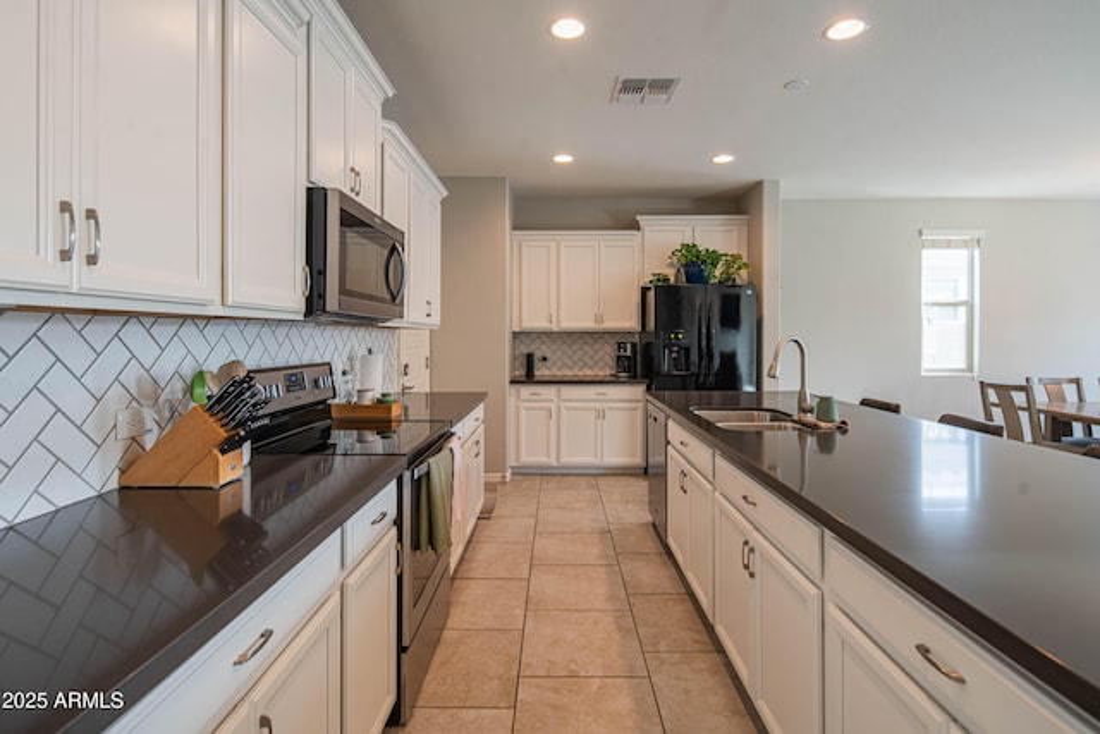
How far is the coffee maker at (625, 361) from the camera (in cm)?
541.4
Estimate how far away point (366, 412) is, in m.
2.334
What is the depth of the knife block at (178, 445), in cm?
131.4
